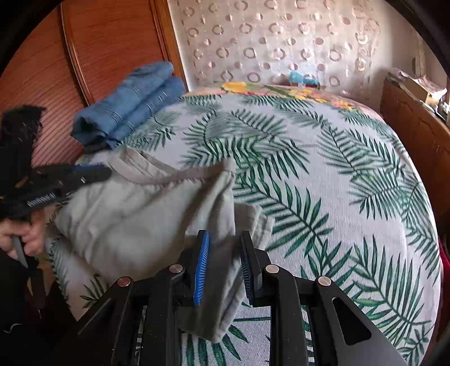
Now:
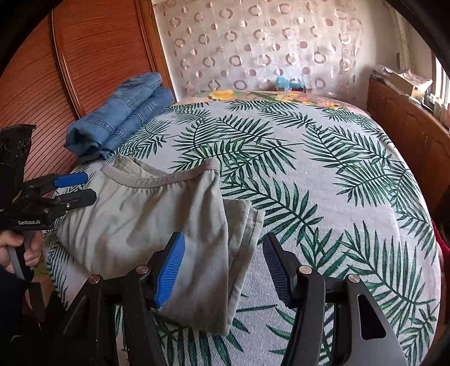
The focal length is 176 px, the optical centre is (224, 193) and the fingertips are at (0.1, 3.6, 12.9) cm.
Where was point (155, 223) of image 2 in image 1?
[162, 222]
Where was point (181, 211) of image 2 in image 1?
[189, 213]
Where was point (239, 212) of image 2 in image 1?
[248, 218]
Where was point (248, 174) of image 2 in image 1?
[259, 175]
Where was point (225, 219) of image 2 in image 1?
[234, 225]
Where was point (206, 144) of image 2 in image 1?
[216, 139]
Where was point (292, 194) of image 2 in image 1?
[304, 201]
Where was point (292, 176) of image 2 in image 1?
[305, 181]
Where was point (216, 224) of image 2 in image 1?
[223, 230]
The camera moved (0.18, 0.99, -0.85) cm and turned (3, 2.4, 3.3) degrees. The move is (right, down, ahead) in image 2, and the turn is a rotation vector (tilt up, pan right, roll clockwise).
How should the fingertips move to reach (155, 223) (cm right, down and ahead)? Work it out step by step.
Match in image 1: (162, 222)
Lens distortion: small
With the camera's turn undone = (162, 222) rotated by (-3, -2.4, -3.3) degrees = (155, 236)
Disparity in y = 236 − 223 = 13 px
Pixels from centre = 236 − 193 = 43 px
Depth = (focal length × move down − pixels from centre × move ahead) / disparity = (176 × 0.99 − 43 × (-0.85)) / 13 = (174.24 − (-36.55)) / 13 = 210.79 / 13 = 16.2 cm
Right of the camera ≈ -6.8 cm
Down from the camera ≈ 3.0 cm
From the fingertips = (right, down, depth) − fingertips = (-6.8, 3.0, 16.2) − (0.1, 3.6, 12.9) = (-6.9, -0.6, 3.3) cm
Would the fingertips close on that exact spot? no
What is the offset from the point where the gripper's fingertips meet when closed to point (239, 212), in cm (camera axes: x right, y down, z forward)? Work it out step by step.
Match in image 1: (248, 218)
Lens distortion: small
With the camera's turn undone = (248, 218) rotated by (-3, -2.4, -3.3) degrees = (242, 226)
Disparity in y = 226 − 212 = 14 px
Pixels from centre = 226 − 193 = 33 px
Depth = (focal length × move down − pixels from centre × move ahead) / disparity = (176 × 0.99 − 33 × (-0.85)) / 14 = (174.24 − (-28.05)) / 14 = 202.29 / 14 = 14.4 cm
Right of the camera = (x − centre x) × depth / focal length = (239 − 224) × 14.4 / 176 = 1.2 cm
Down from the camera = (y − centre y) × depth / focal length = (212 − 193) × 14.4 / 176 = 1.6 cm
From the fingertips = (right, down, depth) − fingertips = (1.2, 1.6, 14.4) − (0.1, 3.6, 12.9) = (1.1, -2.0, 1.5) cm
Would the fingertips close on that exact spot? no
